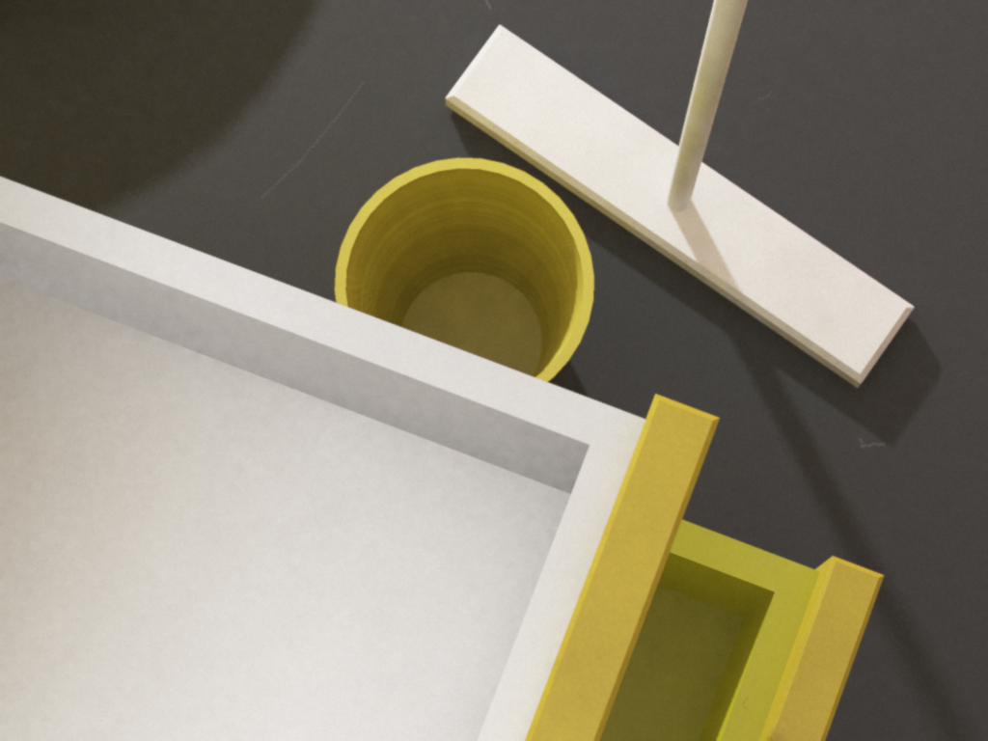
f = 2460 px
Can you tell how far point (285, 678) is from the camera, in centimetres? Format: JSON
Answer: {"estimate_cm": 52.2}
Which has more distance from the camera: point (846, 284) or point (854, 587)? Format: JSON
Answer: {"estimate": "point (846, 284)"}
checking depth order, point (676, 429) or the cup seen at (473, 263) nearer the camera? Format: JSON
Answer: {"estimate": "point (676, 429)"}
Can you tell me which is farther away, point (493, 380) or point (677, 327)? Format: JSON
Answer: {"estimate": "point (677, 327)"}
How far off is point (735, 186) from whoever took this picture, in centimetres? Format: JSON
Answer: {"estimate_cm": 78.1}
